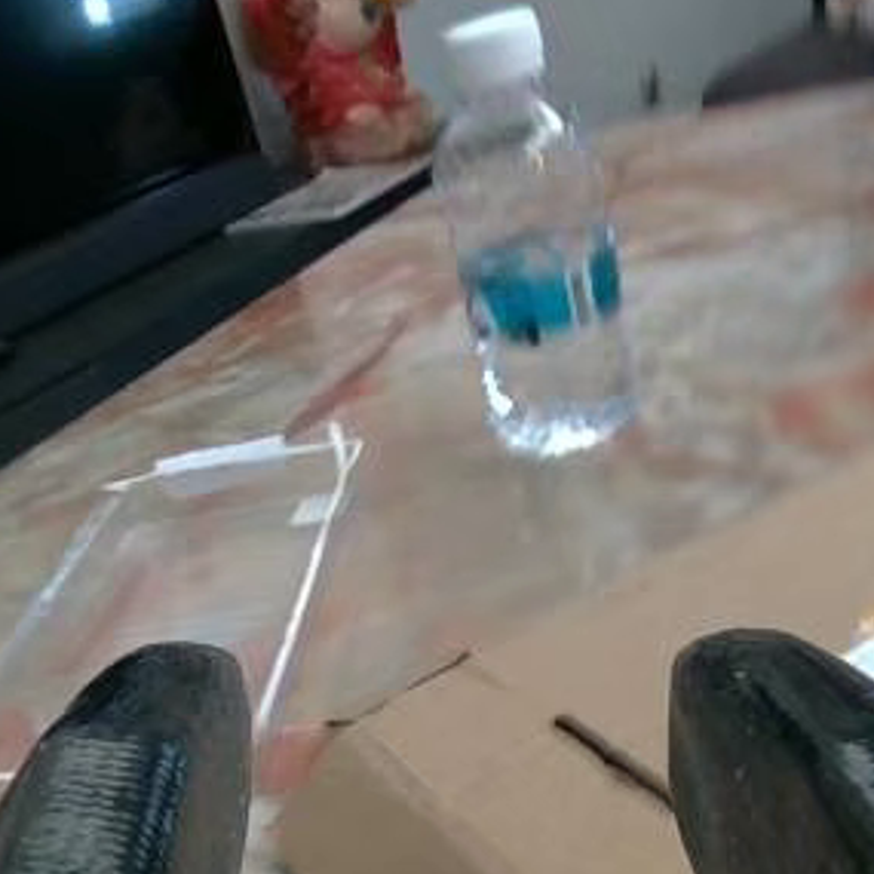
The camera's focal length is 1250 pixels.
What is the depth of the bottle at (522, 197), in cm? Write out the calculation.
True size ≈ 13.8 cm
Edges: (483, 17), (578, 449)
Size in pixels = sqrt((578 - 483)^2 + (449 - 17)^2) = 442 px
Distance from the camera = focal length * true size / size in pixels = 1250 * 13.8 / 442 = 39.0 cm
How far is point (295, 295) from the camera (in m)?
0.728
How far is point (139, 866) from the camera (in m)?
0.065
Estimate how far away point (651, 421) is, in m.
0.429
